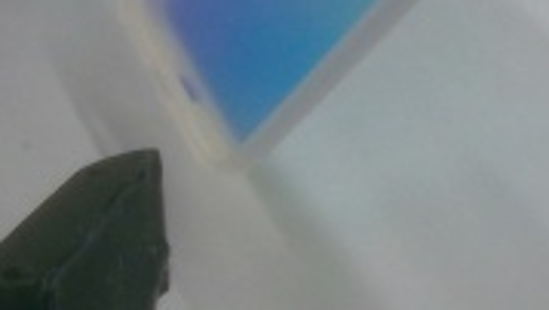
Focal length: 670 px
Find the real distance, not the image one, between the spot at (133,253) and the spot at (391,148). [cm]
Answer: 17.1 cm
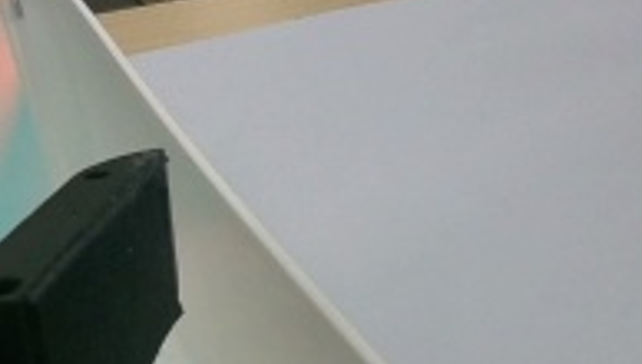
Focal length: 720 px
Find the real distance, not the image one, between the spot at (97,51) and the spot at (273,220). [cm]
Answer: 11.1 cm
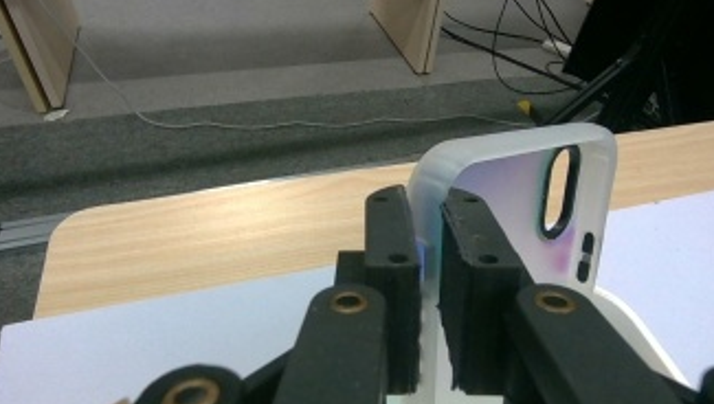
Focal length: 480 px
Find the real distance, not the image one, between the spot at (141,220) and the spot at (411,260). [cm]
Answer: 29.5 cm
